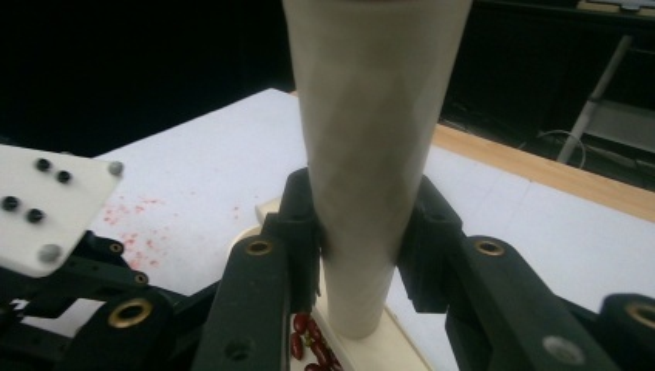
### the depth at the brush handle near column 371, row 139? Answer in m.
The brush handle near column 371, row 139 sits about 0.056 meters away.

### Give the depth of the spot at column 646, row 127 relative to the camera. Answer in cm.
Depth: 127.2 centimeters.

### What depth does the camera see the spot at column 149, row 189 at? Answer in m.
It's roughly 0.336 meters from the lens.

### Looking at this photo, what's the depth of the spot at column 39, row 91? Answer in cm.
The camera is 81.8 centimeters from the spot at column 39, row 91.

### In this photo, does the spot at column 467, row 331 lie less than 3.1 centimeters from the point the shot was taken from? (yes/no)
No

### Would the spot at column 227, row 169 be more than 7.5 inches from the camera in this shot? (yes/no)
Yes

